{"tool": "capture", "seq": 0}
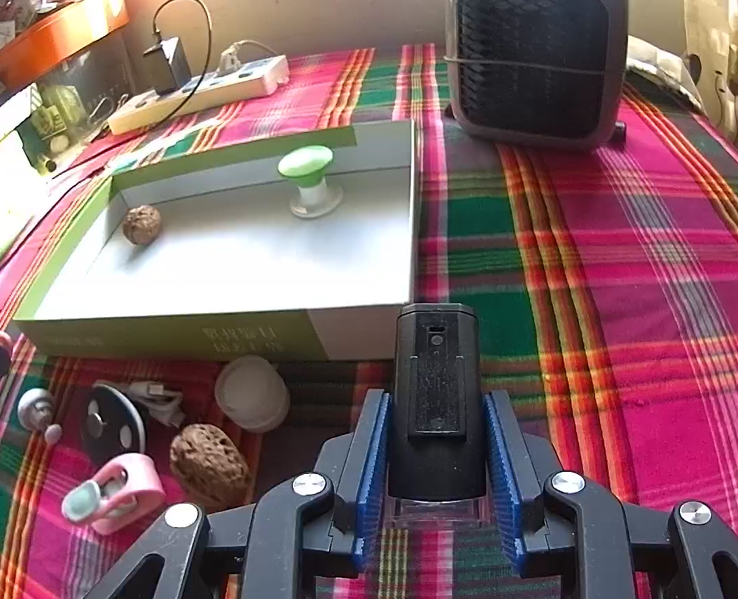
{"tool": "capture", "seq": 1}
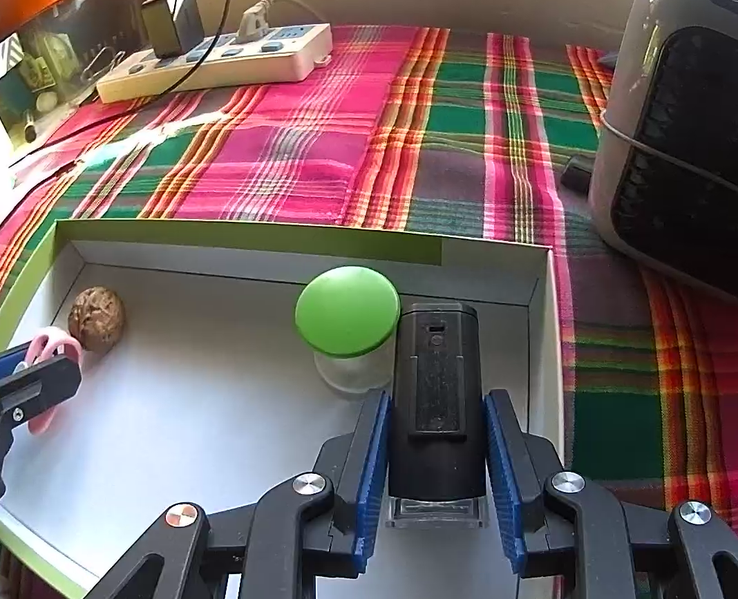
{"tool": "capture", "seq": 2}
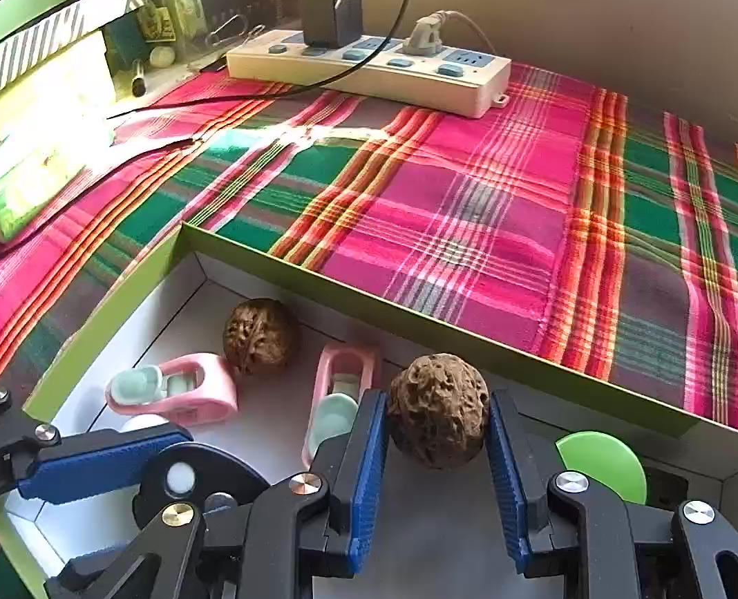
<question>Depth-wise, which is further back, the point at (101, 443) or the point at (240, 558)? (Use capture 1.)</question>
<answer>The point at (101, 443), it's more distant.</answer>
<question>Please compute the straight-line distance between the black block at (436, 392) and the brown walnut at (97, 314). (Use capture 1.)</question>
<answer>Approximately 5.8 inches.</answer>
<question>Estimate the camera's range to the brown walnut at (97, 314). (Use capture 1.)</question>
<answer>Somewhere near 6.3 inches.</answer>
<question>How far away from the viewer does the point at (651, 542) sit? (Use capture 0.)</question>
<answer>I'd estimate 2.2 inches.</answer>
